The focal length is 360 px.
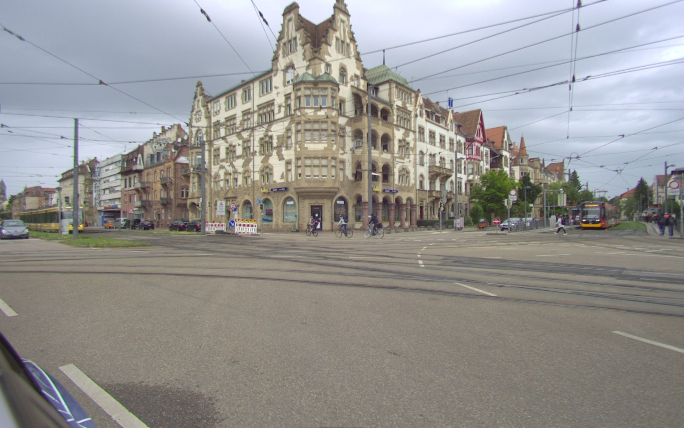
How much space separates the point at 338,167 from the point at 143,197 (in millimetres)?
49139

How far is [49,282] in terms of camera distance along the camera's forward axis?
843 centimetres

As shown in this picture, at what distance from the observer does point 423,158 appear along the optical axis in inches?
2073

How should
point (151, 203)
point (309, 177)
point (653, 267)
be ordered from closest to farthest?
point (653, 267)
point (309, 177)
point (151, 203)

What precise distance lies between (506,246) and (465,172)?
4882 centimetres

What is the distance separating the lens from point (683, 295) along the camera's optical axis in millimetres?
6543

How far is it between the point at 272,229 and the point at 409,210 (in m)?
19.4

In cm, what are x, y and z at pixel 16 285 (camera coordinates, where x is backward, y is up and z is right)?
(-811, -162, -730)

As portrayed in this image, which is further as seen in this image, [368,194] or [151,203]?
[151,203]

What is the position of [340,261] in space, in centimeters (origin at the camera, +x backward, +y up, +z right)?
(-1254, -168, 12)

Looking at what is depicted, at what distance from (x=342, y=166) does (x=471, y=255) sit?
26.9 metres

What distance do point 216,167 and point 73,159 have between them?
24.8 meters

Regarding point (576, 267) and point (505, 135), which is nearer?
point (576, 267)

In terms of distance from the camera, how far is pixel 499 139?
3057 inches

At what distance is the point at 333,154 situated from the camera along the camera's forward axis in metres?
36.8

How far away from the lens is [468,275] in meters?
8.98

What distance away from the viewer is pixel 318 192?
36427 millimetres

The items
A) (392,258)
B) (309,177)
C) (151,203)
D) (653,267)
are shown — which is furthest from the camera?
(151,203)

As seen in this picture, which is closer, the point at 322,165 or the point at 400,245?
the point at 400,245

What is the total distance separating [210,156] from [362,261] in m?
44.8

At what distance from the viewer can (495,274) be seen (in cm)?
929

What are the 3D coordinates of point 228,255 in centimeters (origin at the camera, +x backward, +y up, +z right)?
(-1522, -177, -463)

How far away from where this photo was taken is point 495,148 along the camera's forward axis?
7732 cm
